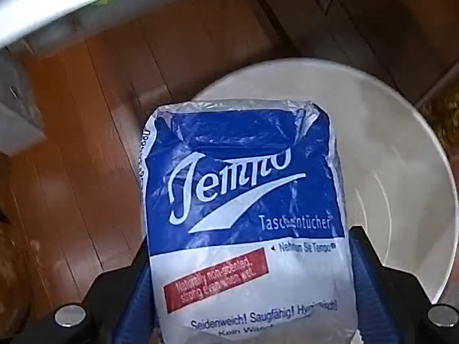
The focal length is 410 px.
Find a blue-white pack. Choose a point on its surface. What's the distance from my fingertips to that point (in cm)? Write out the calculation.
Where the fingertips would meet: at (253, 247), depth ≈ 13.1 cm
Blue-white pack: at (248, 248), depth ≈ 9.6 cm
Forward = object depth − fingertip depth = 9.6 − 13.1 = -3.5 cm
Right of the fingertips ≈ -0.1 cm
Down from the fingertips ≈ -0.9 cm
Distance = √(forward² + right² + down²) = √((-3.5)² + (-0.1)² + (-0.9)²) = 3.6 cm
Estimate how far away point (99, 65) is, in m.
0.916
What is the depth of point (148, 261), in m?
0.098
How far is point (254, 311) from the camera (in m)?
0.089
